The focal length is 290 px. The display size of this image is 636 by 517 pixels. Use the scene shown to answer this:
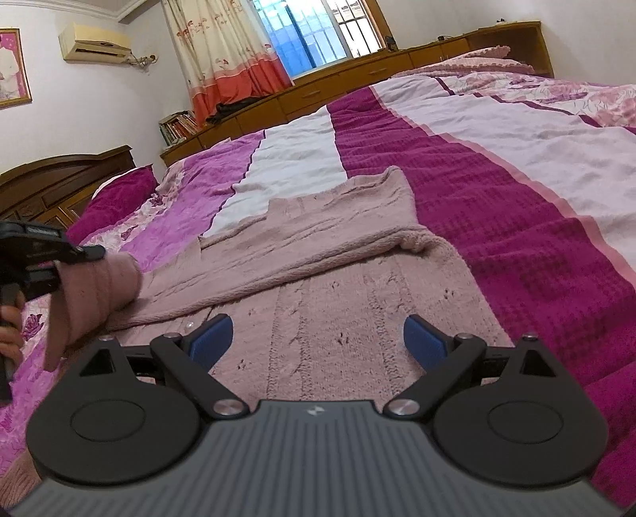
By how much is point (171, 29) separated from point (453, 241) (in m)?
3.29

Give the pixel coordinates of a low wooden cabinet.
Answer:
(356, 84)

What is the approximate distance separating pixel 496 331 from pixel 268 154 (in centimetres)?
86.5

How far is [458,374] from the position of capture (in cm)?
6.6

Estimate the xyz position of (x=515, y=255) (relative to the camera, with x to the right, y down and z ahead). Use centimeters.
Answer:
(13.3, 0.5, 16.7)

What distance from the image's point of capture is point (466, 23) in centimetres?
201.0

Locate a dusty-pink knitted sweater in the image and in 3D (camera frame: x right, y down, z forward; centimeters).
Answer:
(318, 255), at (0.1, 0.6, 24.7)

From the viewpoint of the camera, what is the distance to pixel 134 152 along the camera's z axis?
205.6 centimetres

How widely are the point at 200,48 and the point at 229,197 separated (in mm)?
2421

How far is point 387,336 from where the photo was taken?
0.17m

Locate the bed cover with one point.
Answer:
(517, 239)

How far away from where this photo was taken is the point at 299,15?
2.35 m

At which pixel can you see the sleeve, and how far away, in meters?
(99, 286), 0.269 meters

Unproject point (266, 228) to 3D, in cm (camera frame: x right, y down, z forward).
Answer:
(-6.8, -2.6, 39.5)

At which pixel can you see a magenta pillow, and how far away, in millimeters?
(115, 199), 1144 millimeters

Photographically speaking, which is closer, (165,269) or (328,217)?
(328,217)

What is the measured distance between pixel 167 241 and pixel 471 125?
674 mm

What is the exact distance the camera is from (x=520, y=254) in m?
0.17

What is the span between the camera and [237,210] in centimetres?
57.3

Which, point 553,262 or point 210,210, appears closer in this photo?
point 553,262

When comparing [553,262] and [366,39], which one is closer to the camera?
[553,262]

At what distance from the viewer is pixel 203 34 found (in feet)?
6.94

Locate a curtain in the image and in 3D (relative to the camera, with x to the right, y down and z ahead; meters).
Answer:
(223, 60), at (-0.857, -1.718, 2.232)
